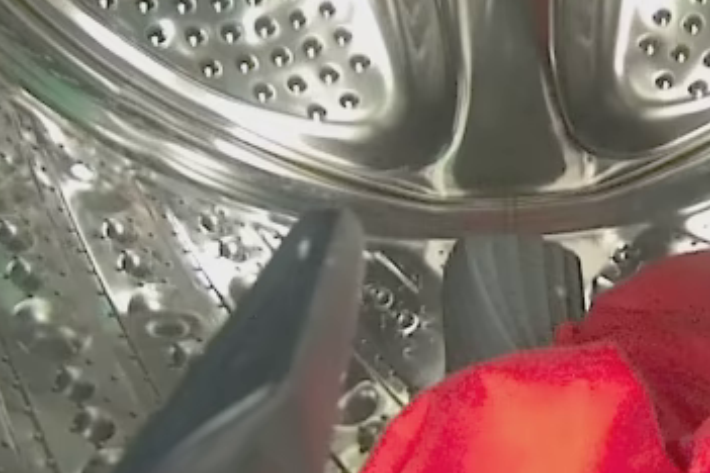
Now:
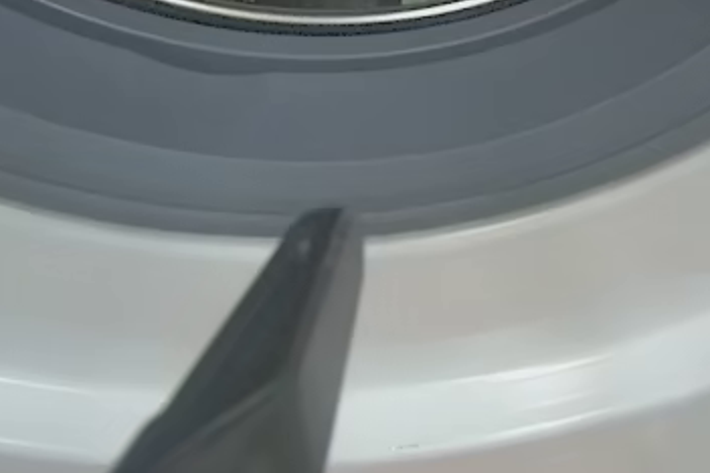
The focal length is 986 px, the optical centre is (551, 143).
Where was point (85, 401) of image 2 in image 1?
out of view
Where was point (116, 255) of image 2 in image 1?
out of view
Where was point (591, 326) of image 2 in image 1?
out of view
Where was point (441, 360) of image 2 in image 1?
out of view
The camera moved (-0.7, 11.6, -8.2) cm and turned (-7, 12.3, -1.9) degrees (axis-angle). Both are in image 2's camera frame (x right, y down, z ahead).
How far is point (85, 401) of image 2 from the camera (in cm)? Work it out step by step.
Match in image 1: out of view, so can't triangulate
Estimated depth: about 27.7 cm
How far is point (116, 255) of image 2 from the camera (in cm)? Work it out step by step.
Match in image 1: out of view, so can't triangulate
Estimated depth: about 25.9 cm
